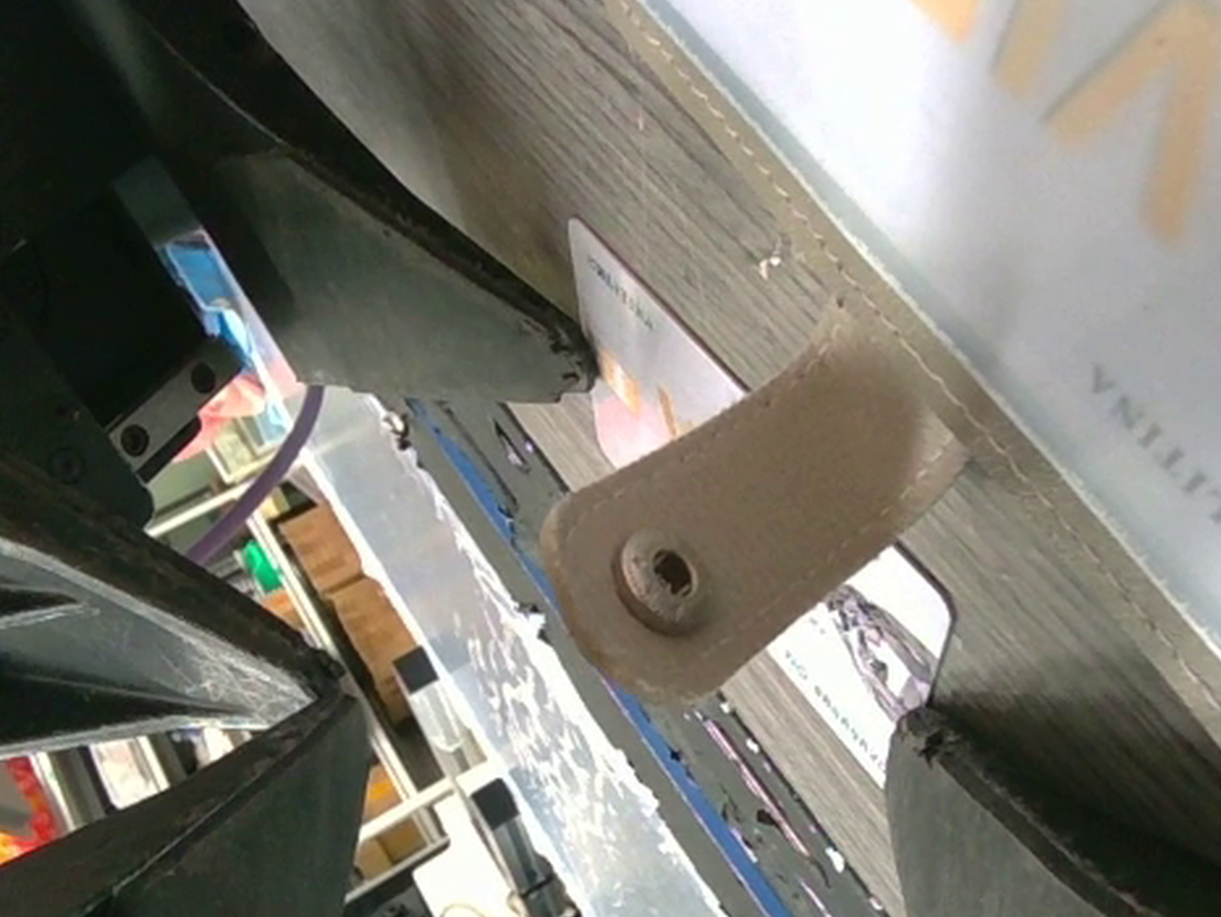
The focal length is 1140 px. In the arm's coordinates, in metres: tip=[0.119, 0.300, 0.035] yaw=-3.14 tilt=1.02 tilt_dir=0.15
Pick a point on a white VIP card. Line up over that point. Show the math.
White VIP card: at (858, 648)
Where the gripper would land: (820, 609)
Error right in the image ≈ 0.009 m
Error up in the image ≈ 0.001 m
Image right, in the arm's axes = (cos(yaw), sin(yaw)) = (cos(-3.14), sin(-3.14)) = (-1.000, -0.002)
Image up, in the arm's axes = (-sin(yaw), cos(yaw)) = (0.002, -1.000)
Move = error right × image right + error up × image up = 0.009 × (-1.000, -0.002) + 0.001 × (0.002, -1.000) = (-0.009, -0.001) m
New position = tip + move = (0.119, 0.300) + (-0.009, -0.001) = (0.110, 0.299) m
Distance to move = √((-0.009)² + (-0.001)²) = 0.009 m
Already lined up (within 0.02 m)? 0.009 < 0.02, so yes
